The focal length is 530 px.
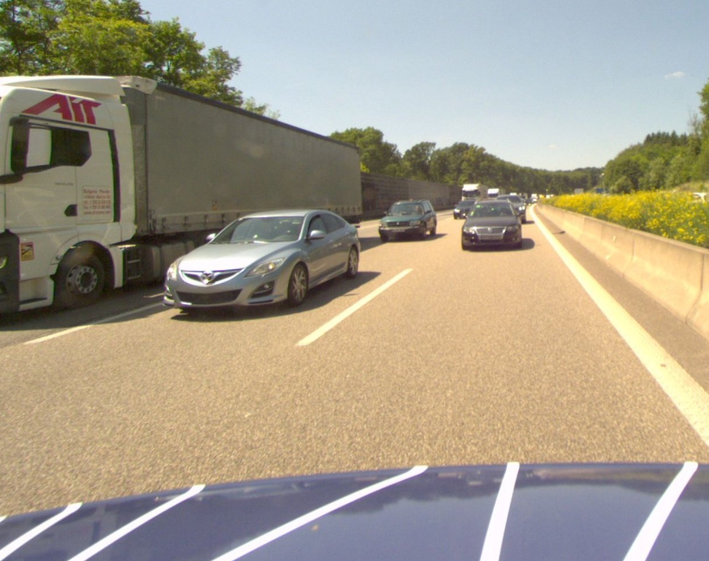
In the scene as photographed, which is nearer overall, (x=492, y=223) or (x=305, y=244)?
(x=305, y=244)

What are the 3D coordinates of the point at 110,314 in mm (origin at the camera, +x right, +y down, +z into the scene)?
(-3665, 438, 10279)

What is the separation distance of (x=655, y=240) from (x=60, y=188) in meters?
9.43

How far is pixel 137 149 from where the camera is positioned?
36.7 feet

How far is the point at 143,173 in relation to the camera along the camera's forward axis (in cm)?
1129

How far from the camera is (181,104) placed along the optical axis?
469 inches

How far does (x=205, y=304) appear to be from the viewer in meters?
8.03

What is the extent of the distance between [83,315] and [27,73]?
27.0 metres

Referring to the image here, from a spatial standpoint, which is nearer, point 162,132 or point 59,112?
point 59,112

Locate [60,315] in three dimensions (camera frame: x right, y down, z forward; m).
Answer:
(-4.26, 0.42, 10.10)

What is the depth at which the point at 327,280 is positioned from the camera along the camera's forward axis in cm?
1011

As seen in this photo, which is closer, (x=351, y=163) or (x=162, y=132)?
(x=162, y=132)

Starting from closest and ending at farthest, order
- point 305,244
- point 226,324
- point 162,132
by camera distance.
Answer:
1. point 226,324
2. point 305,244
3. point 162,132

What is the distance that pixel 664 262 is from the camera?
6403 millimetres

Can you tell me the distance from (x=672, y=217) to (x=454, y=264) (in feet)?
19.7

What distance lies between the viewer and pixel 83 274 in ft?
33.9

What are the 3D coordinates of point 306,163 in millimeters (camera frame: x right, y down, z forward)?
(-1386, -3879, 18184)

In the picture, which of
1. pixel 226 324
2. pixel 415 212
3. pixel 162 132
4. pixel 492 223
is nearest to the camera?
pixel 226 324

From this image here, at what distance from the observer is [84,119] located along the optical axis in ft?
33.1

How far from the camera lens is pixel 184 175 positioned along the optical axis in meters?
12.3

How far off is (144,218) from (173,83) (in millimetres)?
23683

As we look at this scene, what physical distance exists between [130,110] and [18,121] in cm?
232

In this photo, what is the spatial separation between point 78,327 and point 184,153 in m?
4.38
